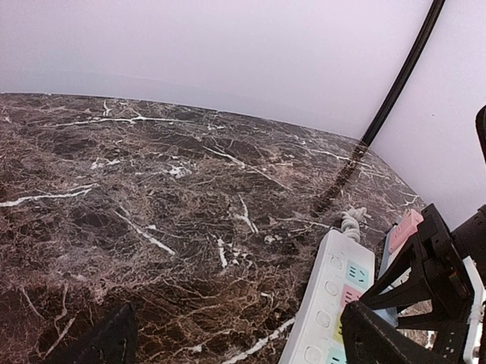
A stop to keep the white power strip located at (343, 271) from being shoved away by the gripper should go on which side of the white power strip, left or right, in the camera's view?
right
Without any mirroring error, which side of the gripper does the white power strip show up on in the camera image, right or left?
right
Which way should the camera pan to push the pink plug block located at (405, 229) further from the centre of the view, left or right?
left
